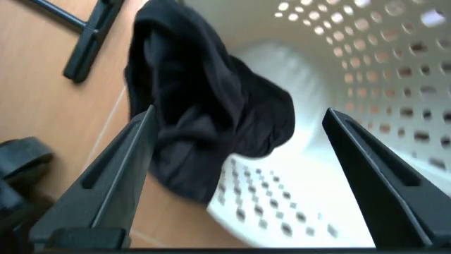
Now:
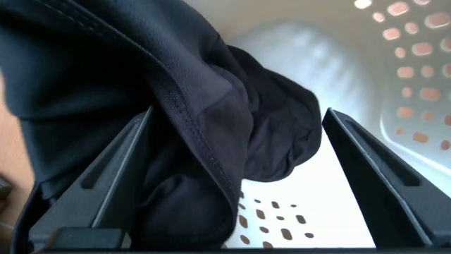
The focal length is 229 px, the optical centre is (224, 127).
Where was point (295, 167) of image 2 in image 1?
[275, 147]
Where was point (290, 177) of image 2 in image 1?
[270, 155]
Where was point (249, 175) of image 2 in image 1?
[240, 151]
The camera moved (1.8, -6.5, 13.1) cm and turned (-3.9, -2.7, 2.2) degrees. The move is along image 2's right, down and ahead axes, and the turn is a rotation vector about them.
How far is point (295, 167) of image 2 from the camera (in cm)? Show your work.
In image 1: (275, 147)
Lens distortion: small
With the camera's turn undone = (275, 147) rotated by (3.9, 2.7, -2.2) degrees = (287, 129)
Shift in y = 129 - 167 = -38 px
Pixels from centre = 129 - 127 = 2 px
Depth = (focal length * move down - pixels from centre * move ahead) / shift = (229 * (-6.5) - 2 * 13.1) / (-38) = (-1488.5 - 26.2) / (-38) = -1514.7 / (-38) = 39.9 cm
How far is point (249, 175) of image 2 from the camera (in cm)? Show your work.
In image 1: (240, 151)
Lens distortion: small
With the camera's turn undone = (240, 151) rotated by (3.9, 2.7, -2.2) degrees = (251, 135)
Shift in y = 135 - 175 = -40 px
Pixels from centre = 135 - 127 = 8 px
Depth = (focal length * move down - pixels from centre * move ahead) / shift = (229 * (-6.5) - 8 * 13.1) / (-40) = (-1488.5 - 104.8) / (-40) = -1593.3 / (-40) = 39.8 cm
